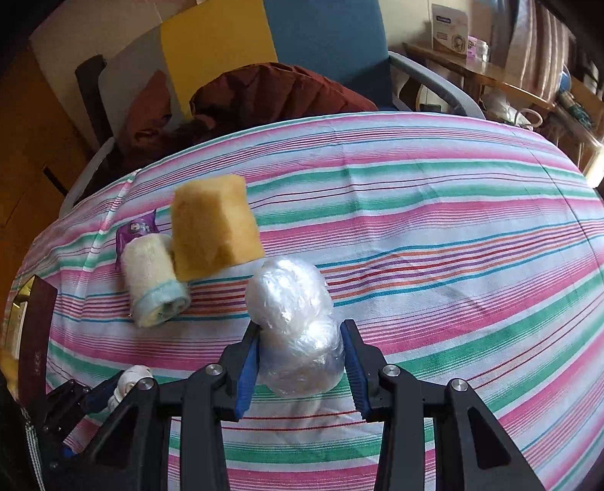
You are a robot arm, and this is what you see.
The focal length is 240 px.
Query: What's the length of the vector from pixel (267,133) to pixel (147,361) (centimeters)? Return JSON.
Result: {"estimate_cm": 29.3}
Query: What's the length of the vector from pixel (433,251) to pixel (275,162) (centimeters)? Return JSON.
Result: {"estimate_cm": 18.2}
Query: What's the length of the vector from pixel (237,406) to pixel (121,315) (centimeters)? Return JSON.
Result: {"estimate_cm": 18.5}
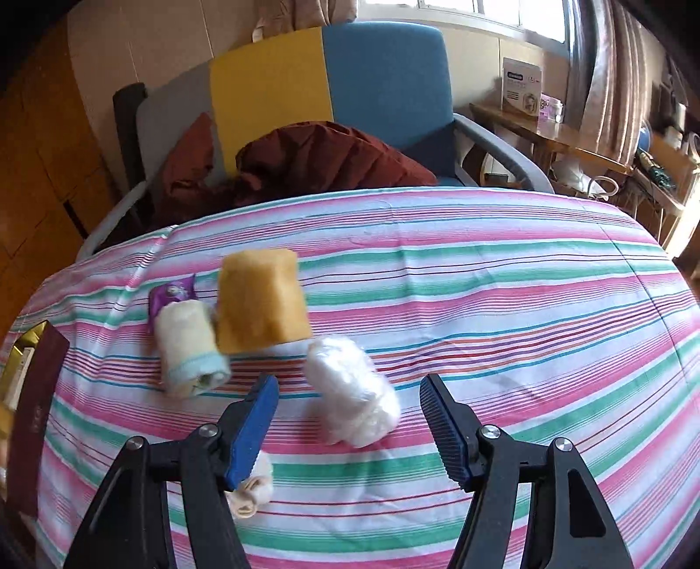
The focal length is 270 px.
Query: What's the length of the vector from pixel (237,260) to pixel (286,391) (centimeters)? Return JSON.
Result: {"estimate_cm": 9.3}
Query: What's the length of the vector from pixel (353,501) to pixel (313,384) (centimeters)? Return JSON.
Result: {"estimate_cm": 7.2}
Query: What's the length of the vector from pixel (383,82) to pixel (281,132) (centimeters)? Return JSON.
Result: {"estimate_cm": 44.3}
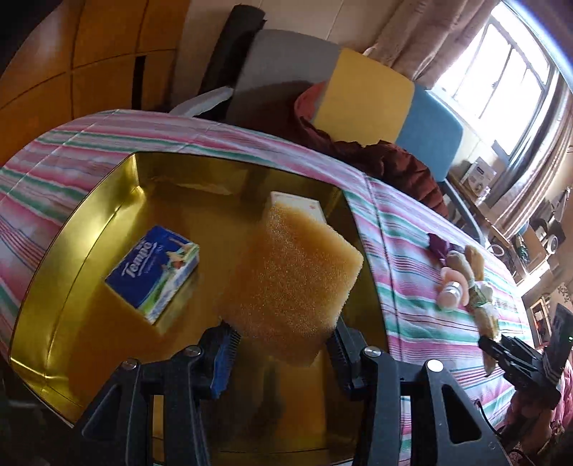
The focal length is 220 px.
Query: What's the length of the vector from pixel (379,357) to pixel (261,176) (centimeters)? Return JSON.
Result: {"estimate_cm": 23.2}
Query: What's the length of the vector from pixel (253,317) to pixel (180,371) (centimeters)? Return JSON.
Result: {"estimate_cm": 3.9}
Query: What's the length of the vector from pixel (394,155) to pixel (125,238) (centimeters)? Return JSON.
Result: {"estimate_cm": 68.4}
